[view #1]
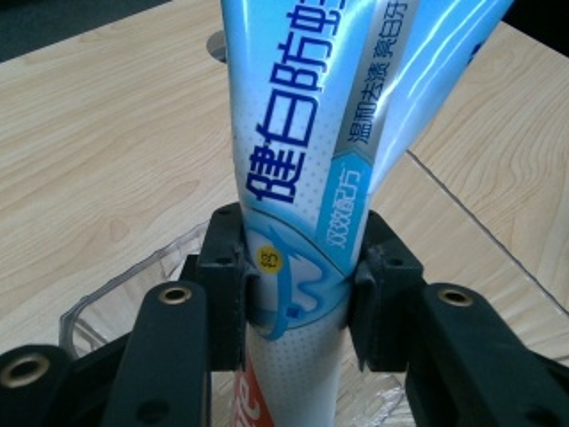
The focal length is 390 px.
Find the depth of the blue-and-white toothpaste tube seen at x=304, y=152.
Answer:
About 77 mm
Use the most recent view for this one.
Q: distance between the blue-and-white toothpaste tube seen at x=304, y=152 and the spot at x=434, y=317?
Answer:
About 38 mm
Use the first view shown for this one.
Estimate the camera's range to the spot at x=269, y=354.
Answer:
About 86 mm
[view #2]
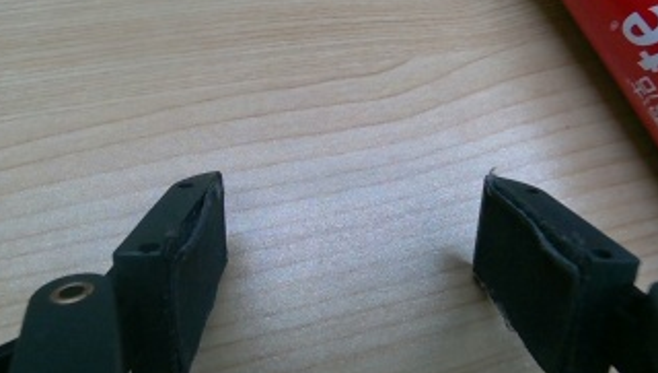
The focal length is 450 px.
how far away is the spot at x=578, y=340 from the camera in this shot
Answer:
About 68 mm
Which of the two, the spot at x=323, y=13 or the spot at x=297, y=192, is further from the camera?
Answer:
The spot at x=323, y=13
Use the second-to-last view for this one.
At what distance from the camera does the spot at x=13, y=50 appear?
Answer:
About 1143 mm
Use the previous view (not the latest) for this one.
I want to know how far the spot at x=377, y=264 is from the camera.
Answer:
About 81 mm
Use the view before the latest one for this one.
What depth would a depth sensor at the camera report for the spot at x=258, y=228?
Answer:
About 81 mm
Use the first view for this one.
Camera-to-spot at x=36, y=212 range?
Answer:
About 215 mm
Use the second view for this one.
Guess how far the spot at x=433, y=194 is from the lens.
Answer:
About 119 mm
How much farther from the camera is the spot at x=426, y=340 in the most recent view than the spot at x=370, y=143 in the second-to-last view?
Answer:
24 mm
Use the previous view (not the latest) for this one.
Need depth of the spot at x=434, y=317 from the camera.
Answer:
About 69 mm
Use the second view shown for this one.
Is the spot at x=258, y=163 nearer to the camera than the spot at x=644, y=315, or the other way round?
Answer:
The spot at x=644, y=315
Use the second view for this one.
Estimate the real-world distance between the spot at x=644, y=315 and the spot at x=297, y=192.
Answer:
About 77 mm
